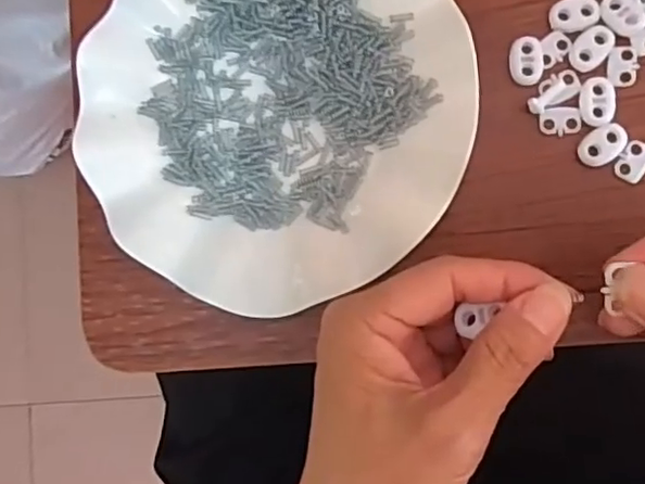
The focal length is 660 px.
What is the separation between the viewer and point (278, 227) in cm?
31.7

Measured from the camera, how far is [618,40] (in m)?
0.29

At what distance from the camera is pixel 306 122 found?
1.039 feet

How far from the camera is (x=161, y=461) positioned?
17.79 inches

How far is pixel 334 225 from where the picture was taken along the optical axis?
30.8 centimetres

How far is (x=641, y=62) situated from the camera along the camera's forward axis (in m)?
0.29

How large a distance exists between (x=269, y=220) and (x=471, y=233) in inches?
3.79

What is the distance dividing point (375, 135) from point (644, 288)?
0.14 metres

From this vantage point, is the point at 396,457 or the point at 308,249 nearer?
the point at 396,457

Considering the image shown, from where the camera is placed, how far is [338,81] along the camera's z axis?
1.018 feet

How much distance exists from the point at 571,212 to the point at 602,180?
0.78 inches

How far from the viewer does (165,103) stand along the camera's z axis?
328 millimetres

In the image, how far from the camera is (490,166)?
0.31 meters

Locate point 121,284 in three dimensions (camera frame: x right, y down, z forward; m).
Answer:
(-0.100, 0.021, 0.339)

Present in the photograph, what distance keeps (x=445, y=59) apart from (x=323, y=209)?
9.0cm

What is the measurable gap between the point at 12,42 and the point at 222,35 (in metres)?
0.40

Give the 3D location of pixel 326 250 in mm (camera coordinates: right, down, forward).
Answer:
(2, 3, 305)

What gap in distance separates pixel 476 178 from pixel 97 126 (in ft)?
0.60

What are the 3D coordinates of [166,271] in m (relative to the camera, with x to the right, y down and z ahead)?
(-0.072, 0.013, 0.313)
